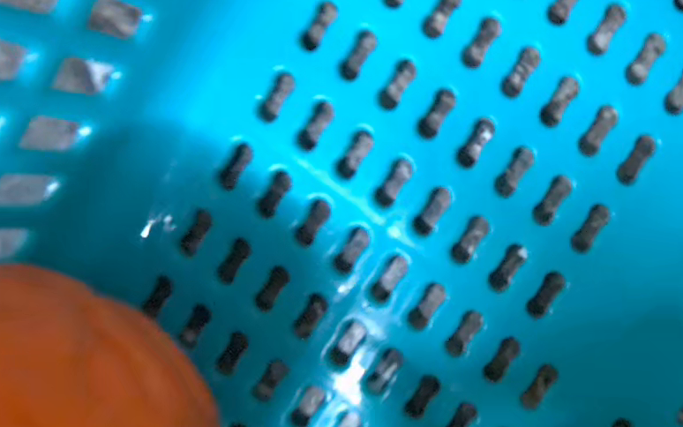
- From the camera, how far is pixel (646, 271)? Measure in m.
- 0.103 m.
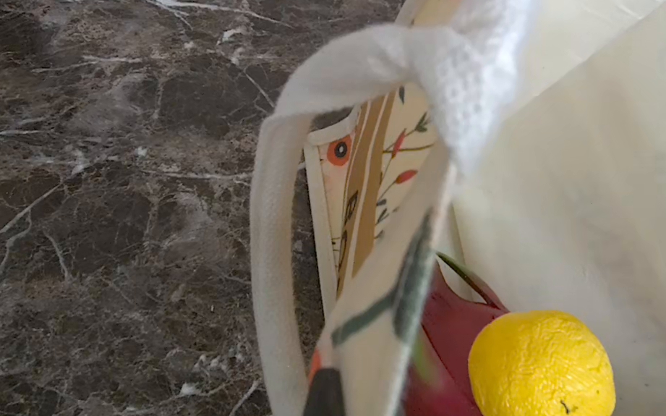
- From the camera, how far is pixel (225, 308)? Measure in m.
- 0.336 m.
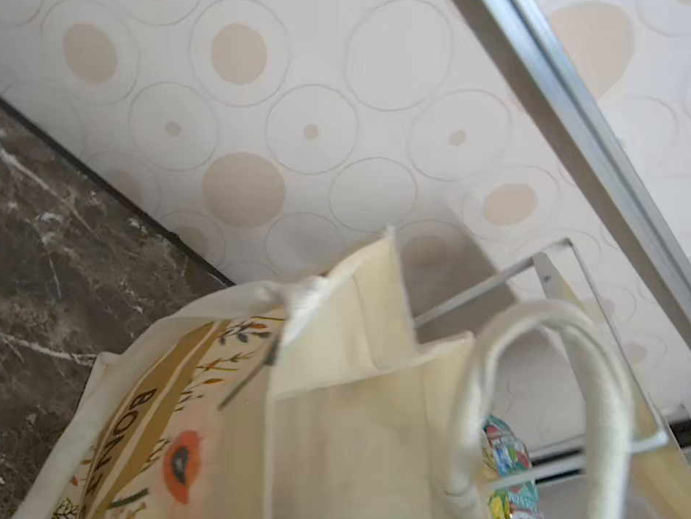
- From the camera, how far is pixel (383, 201)? Measure in m.
- 0.629 m.
